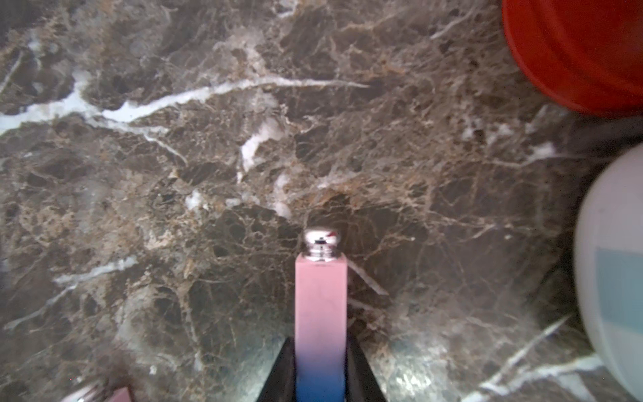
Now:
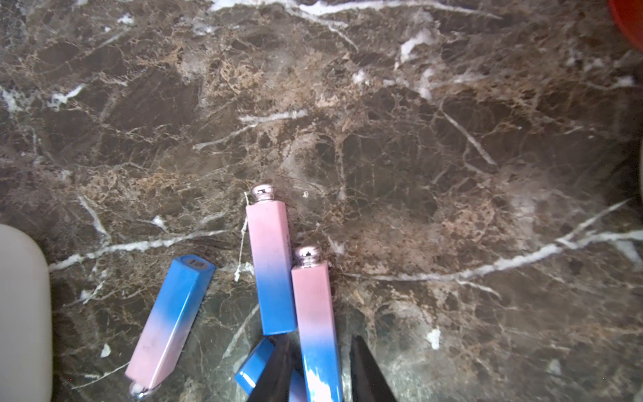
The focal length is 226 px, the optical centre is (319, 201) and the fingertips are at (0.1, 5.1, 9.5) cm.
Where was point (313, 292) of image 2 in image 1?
out of view
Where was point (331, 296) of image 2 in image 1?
out of view
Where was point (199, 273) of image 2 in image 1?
out of view
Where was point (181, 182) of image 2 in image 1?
[1, 375]
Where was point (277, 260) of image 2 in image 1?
out of view
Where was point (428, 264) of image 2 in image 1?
out of view
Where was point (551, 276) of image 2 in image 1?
out of view
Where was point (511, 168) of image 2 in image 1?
[408, 296]
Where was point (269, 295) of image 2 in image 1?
out of view
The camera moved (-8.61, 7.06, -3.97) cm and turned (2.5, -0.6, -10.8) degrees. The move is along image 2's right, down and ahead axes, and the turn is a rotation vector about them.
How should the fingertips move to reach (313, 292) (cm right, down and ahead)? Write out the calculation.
In image 1: out of view, so can't triangulate
Depth ≈ 12.6 cm
Right of the camera ≈ -0.3 cm
Down from the camera ≈ 4.7 cm
From the fingertips = (right, down, depth) − fingertips = (-0.3, 4.7, 12.6) − (0.1, 5.1, 9.5) = (-0.4, -0.4, 3.1) cm
If I closed now, would that point be between the fingertips? no
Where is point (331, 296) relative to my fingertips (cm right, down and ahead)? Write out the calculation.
In image 1: out of view, so can't triangulate
Depth ≈ 14.4 cm
Right of the camera ≈ 0.8 cm
Down from the camera ≈ 5.6 cm
From the fingertips = (right, down, depth) − fingertips = (0.8, 5.6, 14.4) − (0.1, 5.1, 9.5) = (0.7, 0.5, 4.9) cm
If I closed now, would that point be between the fingertips? no
